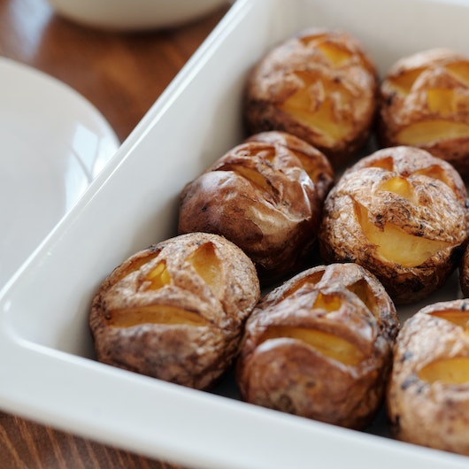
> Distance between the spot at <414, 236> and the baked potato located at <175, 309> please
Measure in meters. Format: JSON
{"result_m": 0.108}
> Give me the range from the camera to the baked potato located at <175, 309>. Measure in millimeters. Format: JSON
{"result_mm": 467}
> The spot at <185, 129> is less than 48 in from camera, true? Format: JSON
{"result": true}
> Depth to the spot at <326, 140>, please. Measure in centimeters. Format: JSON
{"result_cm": 58.1}
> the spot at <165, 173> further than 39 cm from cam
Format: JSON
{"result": true}
